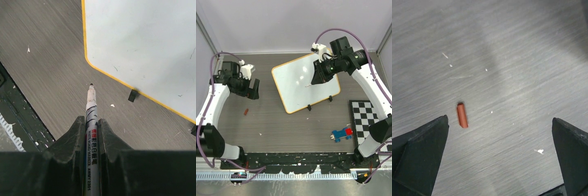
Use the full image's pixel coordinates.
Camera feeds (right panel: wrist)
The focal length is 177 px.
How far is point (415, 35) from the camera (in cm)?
25.7
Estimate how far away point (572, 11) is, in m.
0.28
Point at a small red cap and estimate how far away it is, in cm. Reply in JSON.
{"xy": [462, 115], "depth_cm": 29.5}
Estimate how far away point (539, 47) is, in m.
0.29
